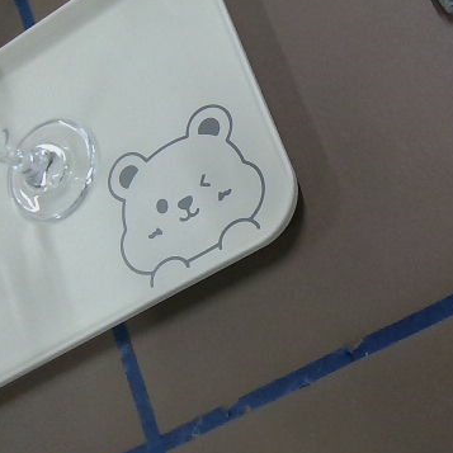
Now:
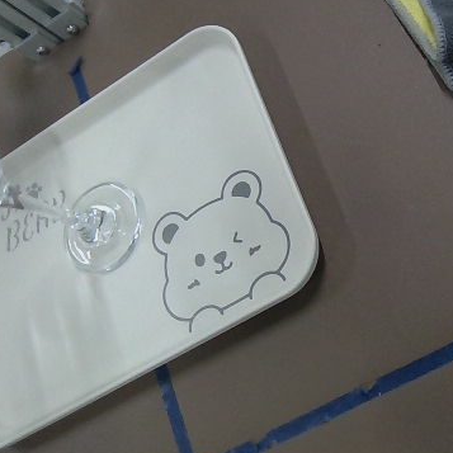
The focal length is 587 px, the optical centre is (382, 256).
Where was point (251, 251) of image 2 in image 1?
[221, 196]
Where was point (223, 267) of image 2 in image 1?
[189, 213]
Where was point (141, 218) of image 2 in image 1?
[95, 160]
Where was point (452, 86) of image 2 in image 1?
[450, 8]
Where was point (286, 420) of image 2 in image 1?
[260, 384]
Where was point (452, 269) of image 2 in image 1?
[448, 215]
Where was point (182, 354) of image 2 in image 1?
[142, 311]
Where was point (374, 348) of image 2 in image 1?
[361, 303]
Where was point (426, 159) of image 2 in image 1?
[420, 91]
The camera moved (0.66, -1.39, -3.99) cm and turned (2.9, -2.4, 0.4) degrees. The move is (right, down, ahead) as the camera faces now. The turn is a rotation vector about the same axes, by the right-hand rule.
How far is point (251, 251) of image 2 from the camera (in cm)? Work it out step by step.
Match in image 1: (221, 196)
Lens distortion: small
Without the rotation = (221, 196) rotated by (-2.9, 2.4, -0.4) degrees = (247, 227)
Shift in y = 227 - 251 = -24 px
Pixels from centre = 227 - 256 = -29 px
Depth = (focal length * move down - pixels from centre * move ahead) / shift = (587 * (-1.39) - (-29) * (-3.99)) / (-24) = (-815.93 - 115.71) / (-24) = -931.64 / (-24) = 38.8 cm
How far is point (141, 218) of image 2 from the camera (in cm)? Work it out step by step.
Match in image 1: (95, 160)
Lens distortion: small
Without the rotation = (95, 160) rotated by (-2.9, 2.4, -0.4) degrees = (126, 194)
Shift in y = 194 - 218 = -24 px
Pixels from centre = 194 - 256 = -62 px
Depth = (focal length * move down - pixels from centre * move ahead) / shift = (587 * (-1.39) - (-62) * (-3.99)) / (-24) = (-815.93 - 247.38) / (-24) = -1063.31 / (-24) = 44.3 cm
